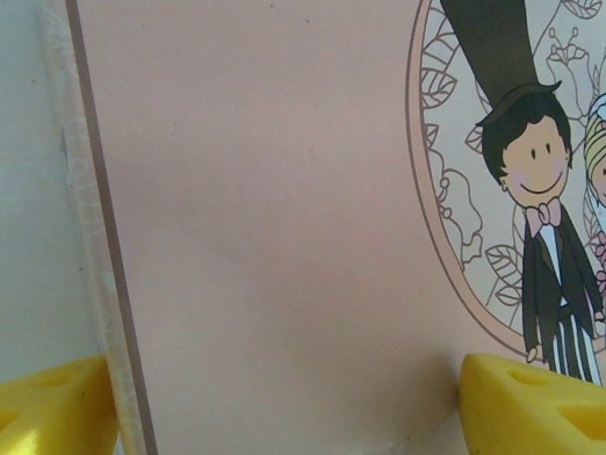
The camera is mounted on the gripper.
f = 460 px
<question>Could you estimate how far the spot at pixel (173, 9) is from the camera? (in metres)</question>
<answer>I'd estimate 0.071 m.</answer>
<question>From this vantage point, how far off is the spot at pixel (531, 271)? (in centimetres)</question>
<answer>Approximately 10.9 cm.</answer>
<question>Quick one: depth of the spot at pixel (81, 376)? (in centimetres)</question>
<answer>Looks like 8.0 cm.</answer>
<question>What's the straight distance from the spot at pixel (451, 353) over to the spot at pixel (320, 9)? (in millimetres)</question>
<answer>They're about 73 mm apart.</answer>
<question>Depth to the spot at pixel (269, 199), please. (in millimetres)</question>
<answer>That's 80 mm.</answer>
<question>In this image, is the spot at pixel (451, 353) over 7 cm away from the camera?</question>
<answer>Yes</answer>
